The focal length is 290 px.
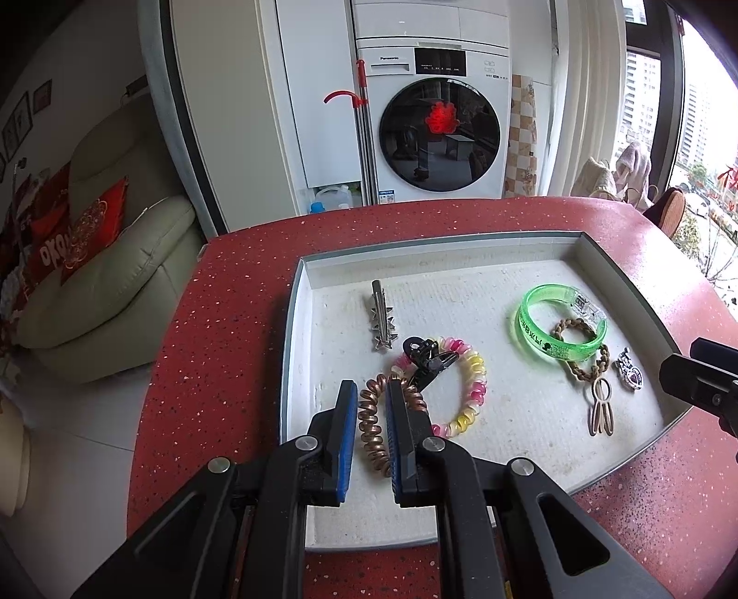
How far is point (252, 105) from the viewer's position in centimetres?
61.5

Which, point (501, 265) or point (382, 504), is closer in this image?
point (382, 504)

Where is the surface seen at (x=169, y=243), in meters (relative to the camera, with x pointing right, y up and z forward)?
(-0.566, 0.168, 0.659)

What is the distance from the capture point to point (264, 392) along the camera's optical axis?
19.0 centimetres

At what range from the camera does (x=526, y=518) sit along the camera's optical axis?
41 millimetres

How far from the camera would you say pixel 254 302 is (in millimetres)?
261

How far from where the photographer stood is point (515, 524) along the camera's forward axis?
4.3cm

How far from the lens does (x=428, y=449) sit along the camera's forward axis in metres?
0.069

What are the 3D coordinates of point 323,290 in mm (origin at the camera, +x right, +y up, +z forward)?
(-41, 8, 253)

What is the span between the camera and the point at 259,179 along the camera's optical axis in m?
0.781

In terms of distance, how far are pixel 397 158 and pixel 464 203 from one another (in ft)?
2.630

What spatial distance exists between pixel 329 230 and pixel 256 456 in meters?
0.261

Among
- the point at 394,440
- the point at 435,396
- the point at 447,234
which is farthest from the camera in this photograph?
the point at 447,234

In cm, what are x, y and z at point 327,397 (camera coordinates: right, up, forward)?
(-2.7, -6.4, 17.8)

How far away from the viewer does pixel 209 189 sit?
2.561 ft

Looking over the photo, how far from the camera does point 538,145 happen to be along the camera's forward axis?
1.074 m

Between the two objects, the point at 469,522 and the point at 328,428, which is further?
the point at 328,428

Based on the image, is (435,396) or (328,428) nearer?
(328,428)

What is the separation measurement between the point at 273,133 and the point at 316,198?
0.485 meters

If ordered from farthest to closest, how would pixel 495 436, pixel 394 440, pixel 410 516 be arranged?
pixel 495 436 > pixel 410 516 > pixel 394 440

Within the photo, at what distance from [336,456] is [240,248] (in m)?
0.331

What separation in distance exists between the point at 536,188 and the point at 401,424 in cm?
149.1

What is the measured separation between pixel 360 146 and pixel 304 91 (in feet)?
1.164
